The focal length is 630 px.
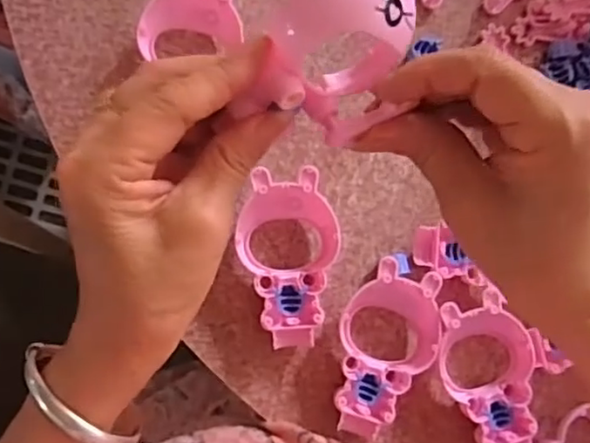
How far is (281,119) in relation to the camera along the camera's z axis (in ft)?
0.815

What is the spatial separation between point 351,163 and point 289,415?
0.162 meters

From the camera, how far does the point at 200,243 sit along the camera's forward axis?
23.5cm

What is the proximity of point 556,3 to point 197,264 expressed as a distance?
33.0cm

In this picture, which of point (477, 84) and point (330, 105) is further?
point (330, 105)

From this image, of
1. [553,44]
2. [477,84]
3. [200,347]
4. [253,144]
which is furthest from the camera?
[553,44]

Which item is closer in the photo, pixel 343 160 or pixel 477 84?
pixel 477 84

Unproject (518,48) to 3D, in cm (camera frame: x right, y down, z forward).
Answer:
(15.2, -11.7, 43.6)

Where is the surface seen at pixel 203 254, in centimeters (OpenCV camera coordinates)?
(-3.5, 1.3, 23.7)

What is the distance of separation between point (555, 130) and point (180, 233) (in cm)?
13.6

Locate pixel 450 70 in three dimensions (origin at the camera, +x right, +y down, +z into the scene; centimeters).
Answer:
(5.5, -5.4, 22.9)

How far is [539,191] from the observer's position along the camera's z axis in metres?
0.228

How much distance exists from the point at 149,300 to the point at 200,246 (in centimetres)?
2.8

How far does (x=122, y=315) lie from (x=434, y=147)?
137 mm

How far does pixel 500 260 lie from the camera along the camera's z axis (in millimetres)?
248

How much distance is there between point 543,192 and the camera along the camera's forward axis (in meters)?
0.228

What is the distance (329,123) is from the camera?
259 mm

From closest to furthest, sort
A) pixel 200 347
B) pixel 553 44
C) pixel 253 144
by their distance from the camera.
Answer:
pixel 253 144
pixel 200 347
pixel 553 44

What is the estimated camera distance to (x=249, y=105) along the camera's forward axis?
0.826ft

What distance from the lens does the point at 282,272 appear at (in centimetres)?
37.6

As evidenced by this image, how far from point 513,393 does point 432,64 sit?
24.3 cm

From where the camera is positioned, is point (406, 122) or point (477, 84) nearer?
point (477, 84)

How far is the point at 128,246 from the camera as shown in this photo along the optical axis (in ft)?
0.744
